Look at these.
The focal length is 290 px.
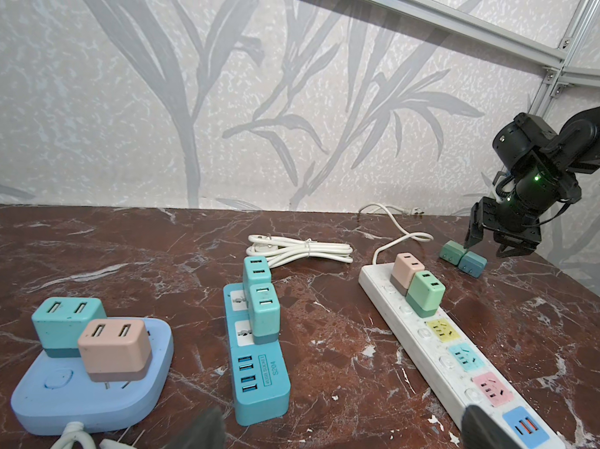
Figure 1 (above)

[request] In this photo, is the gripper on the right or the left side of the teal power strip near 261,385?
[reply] right
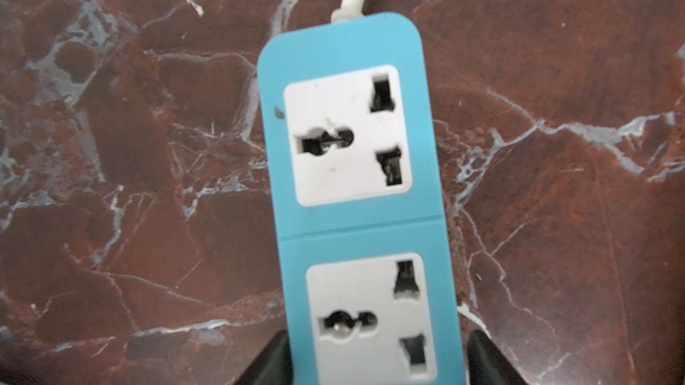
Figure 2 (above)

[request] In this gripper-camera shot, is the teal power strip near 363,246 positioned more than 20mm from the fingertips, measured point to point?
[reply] yep
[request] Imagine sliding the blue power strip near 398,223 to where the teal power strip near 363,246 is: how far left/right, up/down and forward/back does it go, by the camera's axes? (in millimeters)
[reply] left 10, down 6, forward 1
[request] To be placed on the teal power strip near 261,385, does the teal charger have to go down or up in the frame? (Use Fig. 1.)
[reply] down
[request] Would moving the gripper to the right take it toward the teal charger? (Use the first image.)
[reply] nope
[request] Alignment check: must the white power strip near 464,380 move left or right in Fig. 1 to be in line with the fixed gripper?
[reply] left
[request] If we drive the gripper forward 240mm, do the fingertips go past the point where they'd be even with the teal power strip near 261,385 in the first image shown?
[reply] yep
